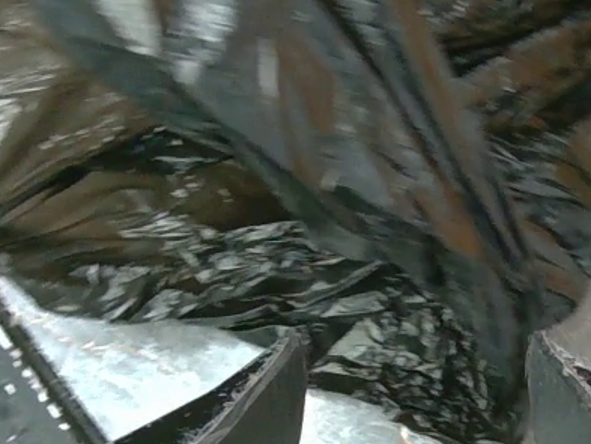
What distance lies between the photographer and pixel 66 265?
25.2cm

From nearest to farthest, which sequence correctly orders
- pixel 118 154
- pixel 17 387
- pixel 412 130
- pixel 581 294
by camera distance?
pixel 412 130
pixel 581 294
pixel 118 154
pixel 17 387

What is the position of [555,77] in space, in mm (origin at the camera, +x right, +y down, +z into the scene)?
(96, -54, 232)

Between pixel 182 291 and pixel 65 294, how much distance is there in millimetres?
40

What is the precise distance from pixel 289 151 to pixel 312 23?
25 mm

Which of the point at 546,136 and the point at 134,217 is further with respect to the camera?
the point at 134,217

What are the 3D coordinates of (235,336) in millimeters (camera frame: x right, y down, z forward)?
(-24, 48, 278)

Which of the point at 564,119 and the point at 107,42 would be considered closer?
the point at 107,42

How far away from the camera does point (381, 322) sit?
0.27 metres

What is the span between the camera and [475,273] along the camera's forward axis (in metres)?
0.16

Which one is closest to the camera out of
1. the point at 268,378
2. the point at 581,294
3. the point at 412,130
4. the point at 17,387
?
the point at 268,378

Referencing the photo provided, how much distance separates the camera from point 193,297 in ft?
0.86

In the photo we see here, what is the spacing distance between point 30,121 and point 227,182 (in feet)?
0.23

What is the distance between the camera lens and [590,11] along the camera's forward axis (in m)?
0.25

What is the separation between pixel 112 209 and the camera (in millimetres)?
261

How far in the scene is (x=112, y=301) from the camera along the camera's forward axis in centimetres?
25.3

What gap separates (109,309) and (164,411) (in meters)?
0.05

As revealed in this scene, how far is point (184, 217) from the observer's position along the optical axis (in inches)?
10.50

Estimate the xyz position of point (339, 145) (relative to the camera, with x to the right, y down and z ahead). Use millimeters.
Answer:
(9, -15, 135)

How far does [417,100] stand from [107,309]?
6.19 inches

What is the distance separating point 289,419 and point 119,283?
0.458 feet

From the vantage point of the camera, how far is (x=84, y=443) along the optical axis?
0.27m

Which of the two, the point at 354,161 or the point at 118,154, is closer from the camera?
the point at 354,161
